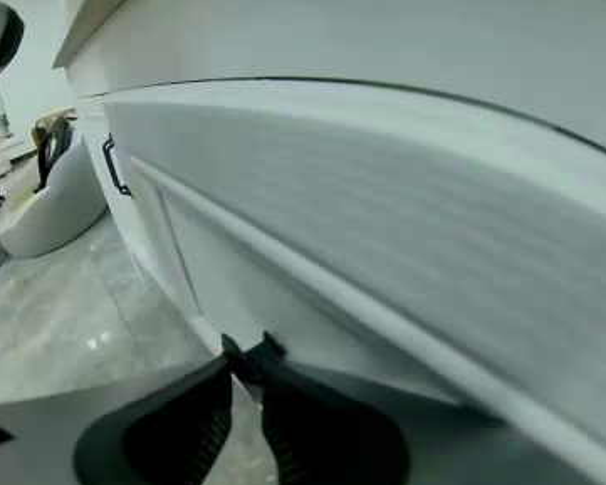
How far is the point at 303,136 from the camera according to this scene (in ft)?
0.37

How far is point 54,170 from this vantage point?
0.84 meters

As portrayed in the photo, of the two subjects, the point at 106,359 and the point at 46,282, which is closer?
the point at 106,359

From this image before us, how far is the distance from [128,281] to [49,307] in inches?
14.40

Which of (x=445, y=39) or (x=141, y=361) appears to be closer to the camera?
(x=445, y=39)

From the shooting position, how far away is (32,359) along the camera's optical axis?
20.64 inches

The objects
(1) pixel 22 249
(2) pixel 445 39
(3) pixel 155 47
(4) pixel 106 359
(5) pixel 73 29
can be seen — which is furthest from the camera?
(1) pixel 22 249

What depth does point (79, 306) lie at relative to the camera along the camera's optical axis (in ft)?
2.39

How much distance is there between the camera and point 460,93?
0.07 m

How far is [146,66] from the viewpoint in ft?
0.55

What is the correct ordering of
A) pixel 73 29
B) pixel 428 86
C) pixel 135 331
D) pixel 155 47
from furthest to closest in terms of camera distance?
pixel 135 331
pixel 73 29
pixel 155 47
pixel 428 86

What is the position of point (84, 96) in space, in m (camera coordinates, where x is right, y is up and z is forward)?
(-0.424, 0.298, 0.348)

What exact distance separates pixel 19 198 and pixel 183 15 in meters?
1.79

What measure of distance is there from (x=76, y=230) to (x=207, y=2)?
57.45 inches

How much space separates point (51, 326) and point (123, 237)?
470mm

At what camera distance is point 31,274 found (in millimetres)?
798

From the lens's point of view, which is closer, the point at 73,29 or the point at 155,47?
the point at 155,47

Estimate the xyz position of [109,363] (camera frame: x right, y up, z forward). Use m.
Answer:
(-0.572, -0.381, 0.595)

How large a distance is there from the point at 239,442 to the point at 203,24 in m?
0.72

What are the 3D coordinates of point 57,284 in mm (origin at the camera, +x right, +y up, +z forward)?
(-1051, -196, 789)

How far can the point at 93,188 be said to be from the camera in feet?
3.44

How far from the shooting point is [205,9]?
0.10 m

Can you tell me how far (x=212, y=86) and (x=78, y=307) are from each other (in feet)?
3.44
